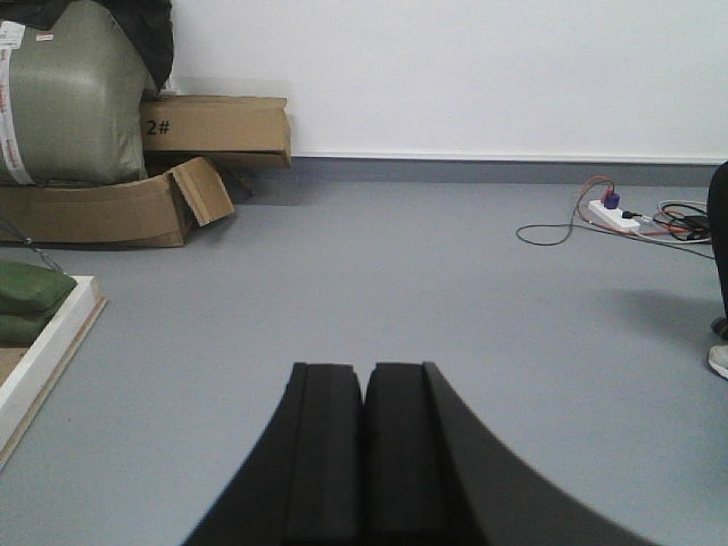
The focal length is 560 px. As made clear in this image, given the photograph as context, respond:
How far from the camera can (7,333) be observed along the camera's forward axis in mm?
1416

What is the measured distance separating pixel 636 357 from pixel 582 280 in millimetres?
362

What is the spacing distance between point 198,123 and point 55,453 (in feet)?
3.894

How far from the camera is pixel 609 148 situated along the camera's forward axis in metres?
2.321

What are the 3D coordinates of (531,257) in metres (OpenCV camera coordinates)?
(0.566, 0.014, 1.900)

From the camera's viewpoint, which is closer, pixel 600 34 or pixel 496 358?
pixel 496 358

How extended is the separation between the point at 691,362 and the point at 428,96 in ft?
4.289

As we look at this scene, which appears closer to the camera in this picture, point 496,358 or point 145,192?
point 496,358

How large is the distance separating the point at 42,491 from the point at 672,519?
1.227 meters

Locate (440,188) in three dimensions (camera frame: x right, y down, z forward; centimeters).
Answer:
(32.3, -27.4, 236.0)

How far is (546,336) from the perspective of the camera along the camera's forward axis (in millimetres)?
1549

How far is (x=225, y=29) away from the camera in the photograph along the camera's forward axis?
6.836 feet

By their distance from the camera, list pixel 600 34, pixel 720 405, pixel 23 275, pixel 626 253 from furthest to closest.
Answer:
1. pixel 600 34
2. pixel 626 253
3. pixel 23 275
4. pixel 720 405

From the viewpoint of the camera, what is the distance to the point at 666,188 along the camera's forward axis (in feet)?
7.840

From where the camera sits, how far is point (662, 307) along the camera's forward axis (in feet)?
5.492

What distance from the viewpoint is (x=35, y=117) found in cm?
165.8

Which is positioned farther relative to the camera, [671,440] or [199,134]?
[199,134]

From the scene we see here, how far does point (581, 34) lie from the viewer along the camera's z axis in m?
2.068

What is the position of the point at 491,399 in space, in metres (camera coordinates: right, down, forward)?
(0.305, 0.349, 1.344)

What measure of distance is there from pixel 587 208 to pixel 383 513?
2292mm

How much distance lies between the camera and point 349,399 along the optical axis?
115 mm

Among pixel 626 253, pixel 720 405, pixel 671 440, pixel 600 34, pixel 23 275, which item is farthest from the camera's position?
pixel 600 34

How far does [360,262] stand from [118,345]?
76.5 cm
